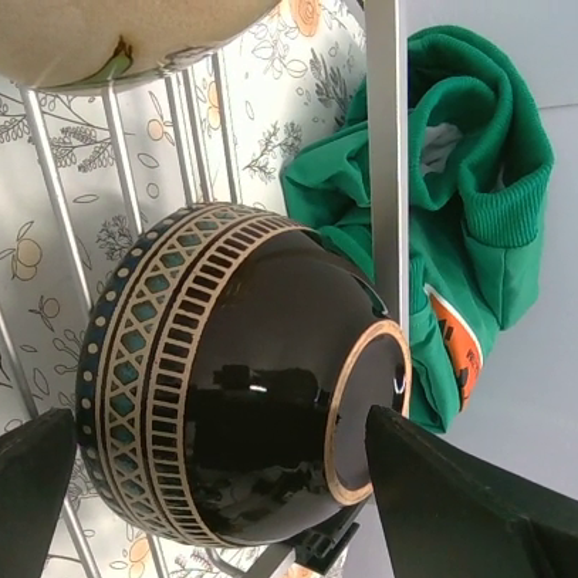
**Question:** Which way should the beige bowl seen at (57, 46) slide to reach the farther side edge of the photo, left or right? Answer in JSON.
**Answer:** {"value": "right"}

**Question:** Would someone who claims the beige bowl seen at (57, 46) lies right of the image centre be mistaken? Answer in JSON.
**Answer:** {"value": "yes"}

